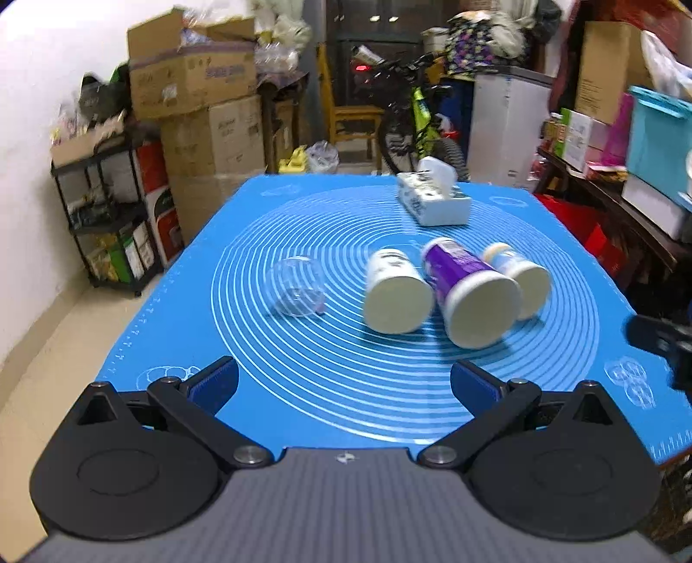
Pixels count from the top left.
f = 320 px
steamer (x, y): not in view
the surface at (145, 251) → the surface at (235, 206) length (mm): 752
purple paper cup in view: yes
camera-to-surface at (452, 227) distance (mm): 510
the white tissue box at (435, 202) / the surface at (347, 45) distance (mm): 2878
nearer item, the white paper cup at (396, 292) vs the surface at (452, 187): white paper cup at (396, 292)
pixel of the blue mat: (303, 390)
